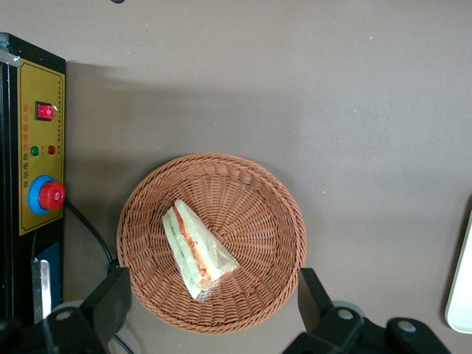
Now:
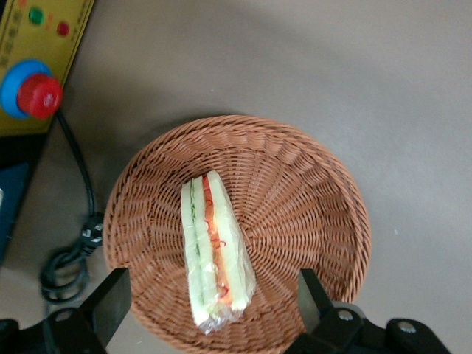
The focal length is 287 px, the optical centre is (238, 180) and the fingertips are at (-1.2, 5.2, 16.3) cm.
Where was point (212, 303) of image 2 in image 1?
[198, 281]
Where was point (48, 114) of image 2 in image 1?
[59, 204]
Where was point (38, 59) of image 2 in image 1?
[43, 173]
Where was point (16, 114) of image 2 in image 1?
[41, 212]
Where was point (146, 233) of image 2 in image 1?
[152, 260]
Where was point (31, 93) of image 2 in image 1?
[46, 195]
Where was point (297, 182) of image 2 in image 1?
[238, 185]
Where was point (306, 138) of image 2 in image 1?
[224, 155]
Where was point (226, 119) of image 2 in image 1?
[170, 164]
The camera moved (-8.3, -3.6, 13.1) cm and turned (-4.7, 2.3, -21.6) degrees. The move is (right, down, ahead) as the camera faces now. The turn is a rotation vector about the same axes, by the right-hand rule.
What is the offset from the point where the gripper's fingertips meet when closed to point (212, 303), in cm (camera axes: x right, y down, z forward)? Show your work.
Match in image 1: (198, 281)
Lens distortion: small
Corrected for the turn = (198, 281) rotated by (4.7, -2.3, 21.6) degrees = (158, 233)
Shift in y = 233 - 303 = -70 px
Pixels from centre = 233 - 180 = 53 px
Depth = (focal length * move down - pixels from centre * move ahead) / shift = (287 * (-3.6) - 53 * 13.1) / (-70) = (-1033.2 - 694.3) / (-70) = -1727.5 / (-70) = 24.7 cm
Right of the camera = (x - centre x) * depth / focal length = (212 - 238) * 24.7 / 287 = -2.2 cm
Down from the camera = (y - centre y) * depth / focal length = (303 - 180) * 24.7 / 287 = 10.6 cm
Offset = (right, down, depth) - fingertips = (-2.2, 10.6, 24.7) - (-1.2, 5.2, 16.3) = (-1.0, 5.4, 8.4) cm
If I closed now, would that point be between the fingertips? no
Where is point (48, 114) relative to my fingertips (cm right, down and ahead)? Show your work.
Match in image 1: (59, 204)
Lens distortion: small
Corrected for the turn = (59, 204) rotated by (4.7, -2.3, 21.6) degrees = (50, 109)
Shift in y = 109 - 114 = -5 px, too small to triangulate
Depth by eye ≈ 28.3 cm
Right of the camera ≈ -18.9 cm
Down from the camera ≈ -6.6 cm
Offset = (right, down, depth) - fingertips = (-18.9, -6.6, 28.3) - (-1.2, 5.2, 16.3) = (-17.7, -11.8, 12.0) cm
If I closed now, would that point be between the fingertips? no
